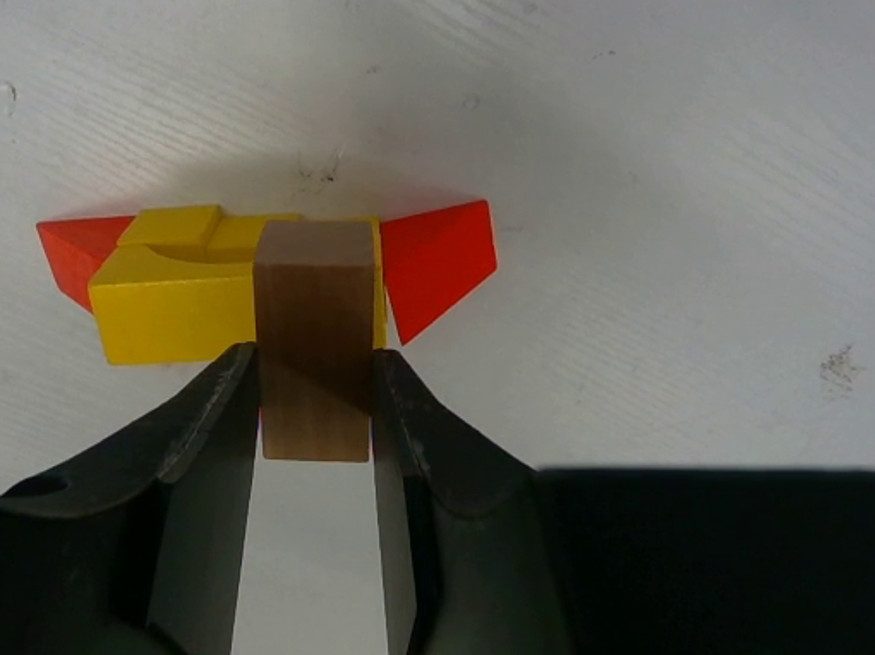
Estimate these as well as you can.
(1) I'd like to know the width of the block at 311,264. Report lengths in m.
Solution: 0.024 m
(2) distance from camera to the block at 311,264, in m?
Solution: 0.135 m
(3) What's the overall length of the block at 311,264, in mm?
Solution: 55 mm
